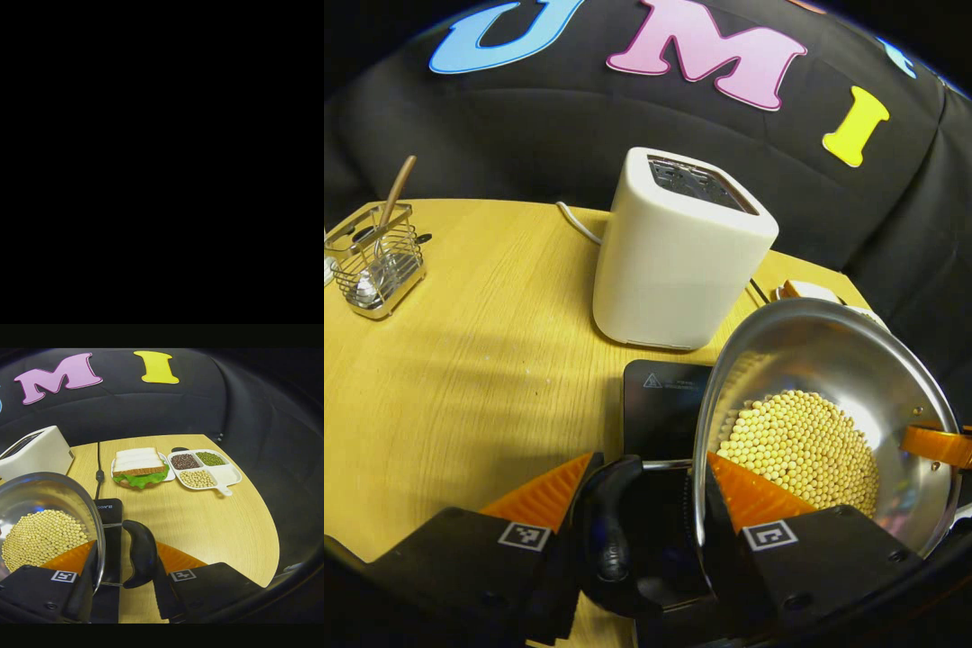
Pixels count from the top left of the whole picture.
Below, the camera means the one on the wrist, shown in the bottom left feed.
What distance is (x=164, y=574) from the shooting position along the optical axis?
7.5 cm

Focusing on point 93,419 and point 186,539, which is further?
point 93,419

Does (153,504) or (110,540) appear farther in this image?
(153,504)

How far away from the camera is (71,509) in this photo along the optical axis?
0.522ft

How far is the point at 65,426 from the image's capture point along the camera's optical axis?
45.9 centimetres

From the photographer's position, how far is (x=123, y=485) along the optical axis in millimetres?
242

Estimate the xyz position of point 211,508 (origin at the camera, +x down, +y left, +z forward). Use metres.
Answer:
(0.040, -0.087, 0.216)

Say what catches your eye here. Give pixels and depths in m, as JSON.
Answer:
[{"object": "pot", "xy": [31, 497], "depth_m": 0.146}, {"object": "soybeans", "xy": [42, 537], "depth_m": 0.122}, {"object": "cooktop", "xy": [110, 511], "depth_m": 0.172}, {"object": "sandwich plate", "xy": [140, 468], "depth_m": 0.234}, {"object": "divided bean tray", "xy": [204, 470], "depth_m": 0.274}]

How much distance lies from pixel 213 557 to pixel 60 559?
7.26 inches

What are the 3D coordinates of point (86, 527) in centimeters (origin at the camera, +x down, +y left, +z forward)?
(6.0, 9.4, 14.7)

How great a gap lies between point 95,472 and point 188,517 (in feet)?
0.740

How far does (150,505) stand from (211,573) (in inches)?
6.41

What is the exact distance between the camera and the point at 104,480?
0.257 meters

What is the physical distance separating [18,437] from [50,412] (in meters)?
0.276

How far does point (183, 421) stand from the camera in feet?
2.027

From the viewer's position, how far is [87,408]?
43.8cm

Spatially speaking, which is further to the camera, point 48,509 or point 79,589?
point 48,509

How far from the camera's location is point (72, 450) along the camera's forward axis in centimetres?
38.4
